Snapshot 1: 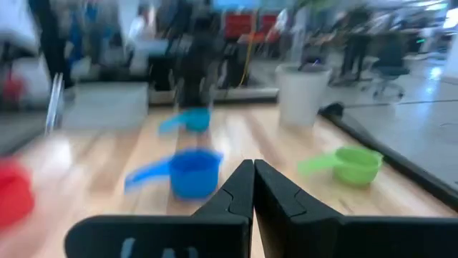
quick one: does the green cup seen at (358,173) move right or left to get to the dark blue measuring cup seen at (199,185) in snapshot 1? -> left
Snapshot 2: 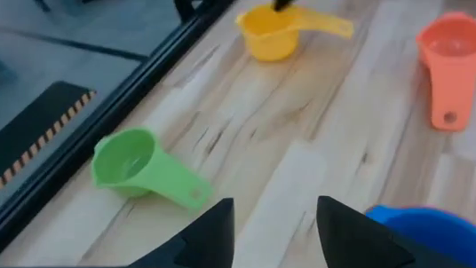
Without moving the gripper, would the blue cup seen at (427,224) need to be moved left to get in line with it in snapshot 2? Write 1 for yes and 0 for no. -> 1
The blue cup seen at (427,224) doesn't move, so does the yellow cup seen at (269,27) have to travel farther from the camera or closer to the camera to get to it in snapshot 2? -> closer
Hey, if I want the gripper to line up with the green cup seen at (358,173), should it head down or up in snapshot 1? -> down
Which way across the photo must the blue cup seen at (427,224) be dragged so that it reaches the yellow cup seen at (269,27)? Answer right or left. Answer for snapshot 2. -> left
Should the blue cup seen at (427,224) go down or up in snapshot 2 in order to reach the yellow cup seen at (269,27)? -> up
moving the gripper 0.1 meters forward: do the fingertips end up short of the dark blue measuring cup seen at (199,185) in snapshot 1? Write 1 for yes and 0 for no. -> 1
